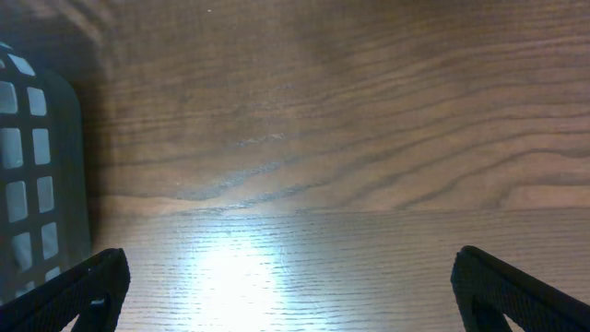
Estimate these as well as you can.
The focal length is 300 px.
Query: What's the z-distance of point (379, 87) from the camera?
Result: 9.1 inches or so.
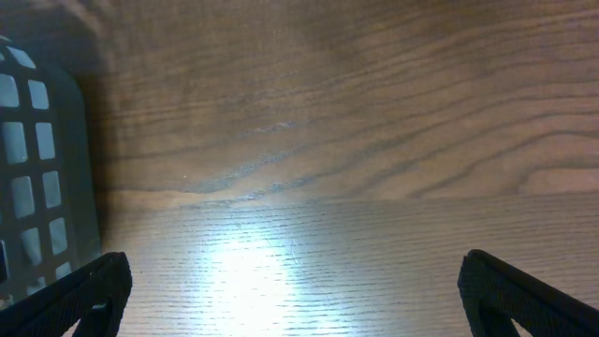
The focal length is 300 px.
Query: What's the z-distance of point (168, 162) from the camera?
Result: 10.2 inches or so.
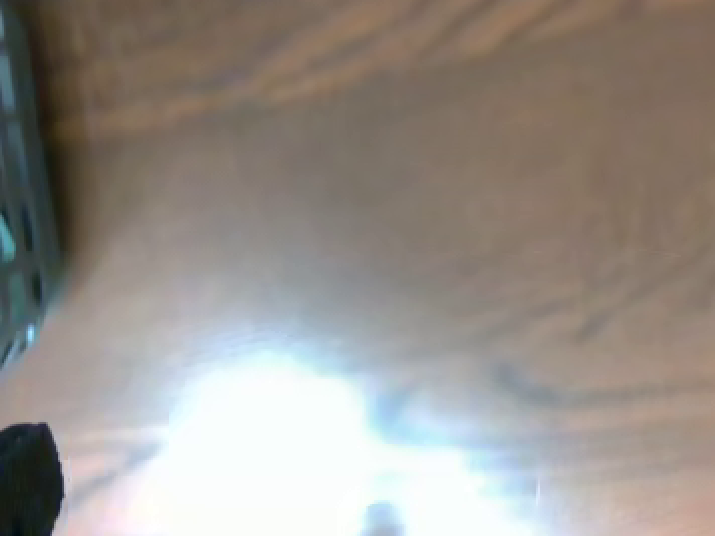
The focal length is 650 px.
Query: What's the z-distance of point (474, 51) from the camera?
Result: 14.2 inches or so.
